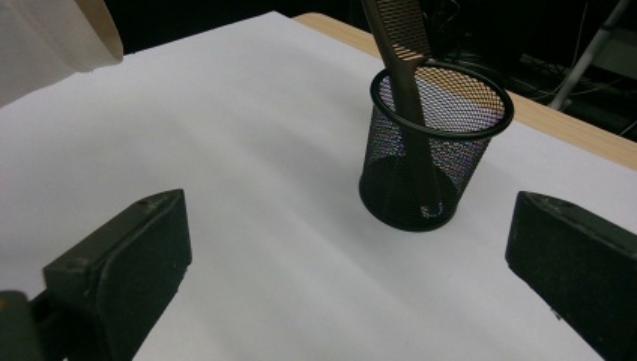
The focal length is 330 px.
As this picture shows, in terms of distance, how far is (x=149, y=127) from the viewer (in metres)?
0.335

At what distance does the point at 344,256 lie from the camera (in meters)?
0.238

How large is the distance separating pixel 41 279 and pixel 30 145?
162 millimetres

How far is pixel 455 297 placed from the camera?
8.61 inches

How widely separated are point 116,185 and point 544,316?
0.338 meters

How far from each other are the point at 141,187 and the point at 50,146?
0.116m

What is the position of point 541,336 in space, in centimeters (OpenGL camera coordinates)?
(14.1, -9.7, -20.2)

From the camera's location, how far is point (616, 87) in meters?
1.515

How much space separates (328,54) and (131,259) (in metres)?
0.441

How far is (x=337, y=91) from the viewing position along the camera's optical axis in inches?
15.43

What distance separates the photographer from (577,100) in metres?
1.561

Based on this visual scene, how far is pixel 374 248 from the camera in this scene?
243mm

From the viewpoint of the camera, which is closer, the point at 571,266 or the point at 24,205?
the point at 571,266

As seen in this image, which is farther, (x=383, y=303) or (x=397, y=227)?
(x=397, y=227)

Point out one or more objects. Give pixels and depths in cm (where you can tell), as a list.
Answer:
- white sleeve (53, 38)
- cup (436, 161): 20.2 cm

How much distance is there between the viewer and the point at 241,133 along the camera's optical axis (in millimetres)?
332

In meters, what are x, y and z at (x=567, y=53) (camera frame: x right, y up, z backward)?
(1.184, 0.603, -1.529)

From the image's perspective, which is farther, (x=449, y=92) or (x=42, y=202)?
(x=42, y=202)
